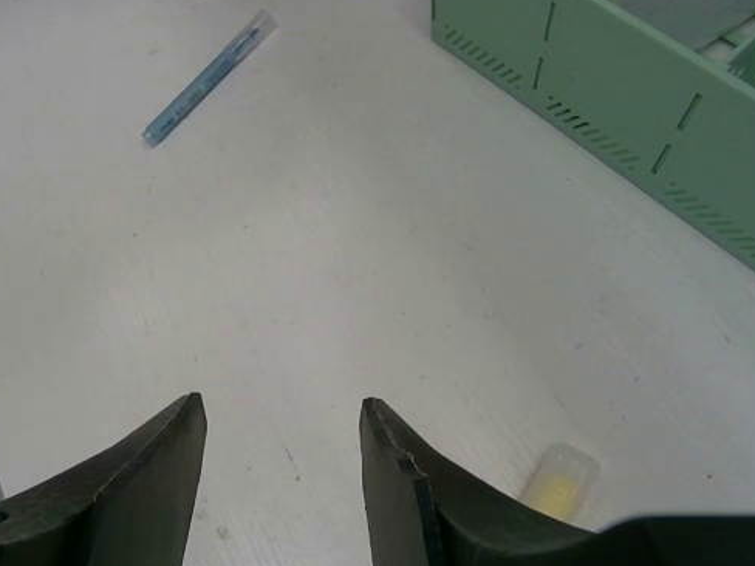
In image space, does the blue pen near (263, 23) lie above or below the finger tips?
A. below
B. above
B
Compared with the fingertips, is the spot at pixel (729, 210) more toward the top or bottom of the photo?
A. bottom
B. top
B
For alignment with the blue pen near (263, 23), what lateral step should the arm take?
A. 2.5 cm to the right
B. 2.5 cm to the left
B
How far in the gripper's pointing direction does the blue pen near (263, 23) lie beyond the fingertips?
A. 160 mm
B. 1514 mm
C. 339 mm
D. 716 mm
C
